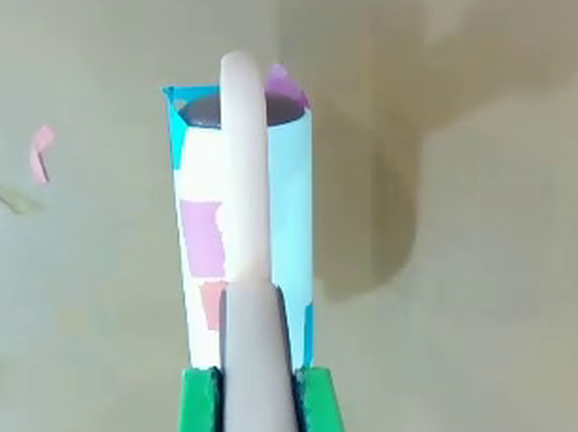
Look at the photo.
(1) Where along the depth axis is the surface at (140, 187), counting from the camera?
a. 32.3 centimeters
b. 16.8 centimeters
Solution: a
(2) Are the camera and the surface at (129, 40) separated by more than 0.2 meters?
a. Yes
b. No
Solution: a
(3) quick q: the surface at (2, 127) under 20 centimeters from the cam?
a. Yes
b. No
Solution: b
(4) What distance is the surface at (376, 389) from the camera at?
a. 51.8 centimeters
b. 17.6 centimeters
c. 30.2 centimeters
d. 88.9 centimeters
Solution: c
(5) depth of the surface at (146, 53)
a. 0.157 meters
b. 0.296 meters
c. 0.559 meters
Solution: b
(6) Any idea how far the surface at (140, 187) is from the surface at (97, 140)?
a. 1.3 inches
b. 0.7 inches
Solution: a
